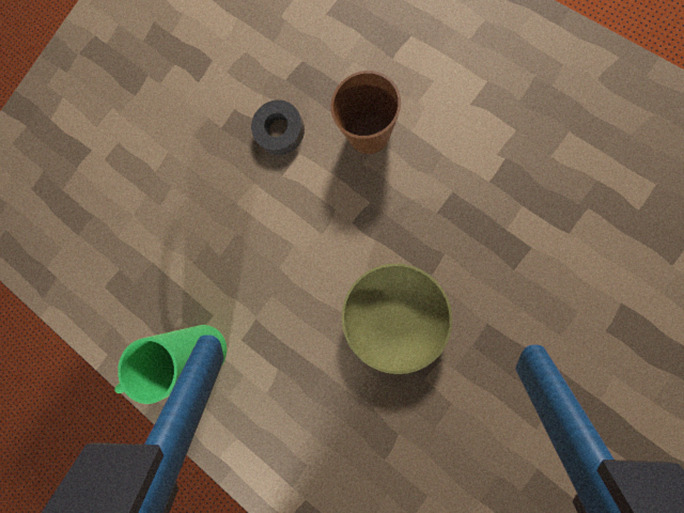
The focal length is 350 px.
The mug @ (155,363) has a depth from the camera of 41.1 cm.
From the cup @ (367,109) to the mug @ (155,363) it is 40.2 cm.
From the lens, the bowl @ (397,319) is about 42.7 cm away.
The camera sees the cup @ (367,109) at a depth of 44.1 cm.
Pixel (31,426) is at a depth of 121.0 cm.
